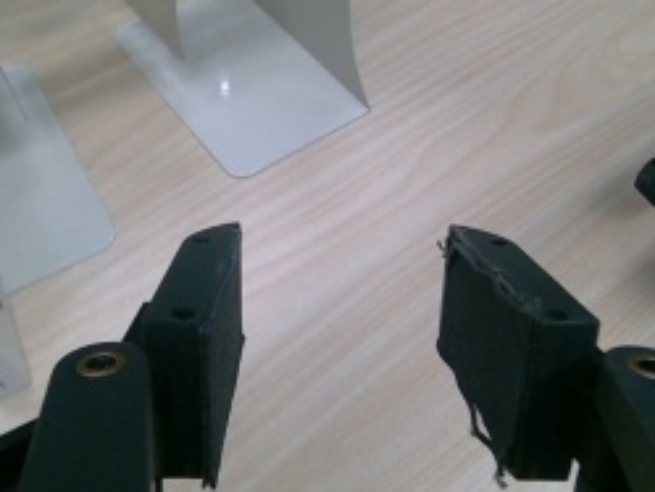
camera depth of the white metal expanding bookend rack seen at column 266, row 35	33.0 cm.
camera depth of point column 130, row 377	6.6 cm.
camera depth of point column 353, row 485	20.7 cm.
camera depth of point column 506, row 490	21.1 cm.
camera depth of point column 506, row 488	21.1 cm.
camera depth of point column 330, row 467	21.0 cm.
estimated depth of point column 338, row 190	27.6 cm.
